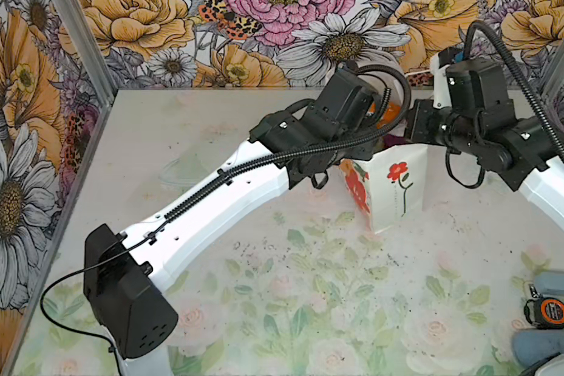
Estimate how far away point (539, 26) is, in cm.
113.8
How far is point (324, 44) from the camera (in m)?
1.157
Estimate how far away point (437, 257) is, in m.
0.938
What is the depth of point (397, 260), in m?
0.932
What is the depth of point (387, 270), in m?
0.920
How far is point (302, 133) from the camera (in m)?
0.533
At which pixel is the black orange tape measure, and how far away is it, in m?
(547, 313), 0.834 m
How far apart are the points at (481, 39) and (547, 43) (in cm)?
17.6
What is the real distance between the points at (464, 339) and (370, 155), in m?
0.421
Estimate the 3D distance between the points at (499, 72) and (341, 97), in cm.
19.5
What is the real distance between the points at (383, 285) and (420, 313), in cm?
8.2
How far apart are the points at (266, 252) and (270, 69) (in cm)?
49.6
